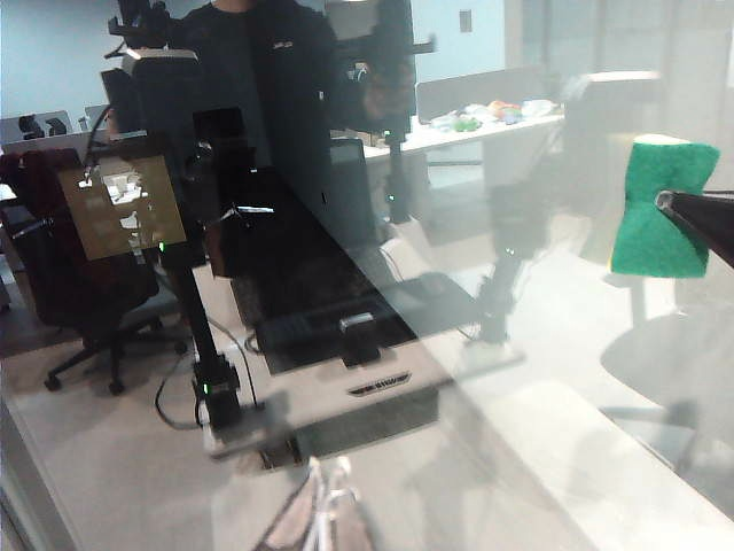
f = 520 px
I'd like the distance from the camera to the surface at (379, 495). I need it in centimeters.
Roughly 87.5 centimeters from the viewpoint.
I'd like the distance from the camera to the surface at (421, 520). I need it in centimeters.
Roughly 81.9 centimeters from the viewpoint.
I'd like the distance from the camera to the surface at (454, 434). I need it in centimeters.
Roughly 98.4 centimeters from the viewpoint.
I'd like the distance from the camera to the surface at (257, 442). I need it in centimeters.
Roughly 99.9 centimeters from the viewpoint.
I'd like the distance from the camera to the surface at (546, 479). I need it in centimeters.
Roughly 86.8 centimeters from the viewpoint.
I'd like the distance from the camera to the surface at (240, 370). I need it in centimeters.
Roughly 122.2 centimeters from the viewpoint.
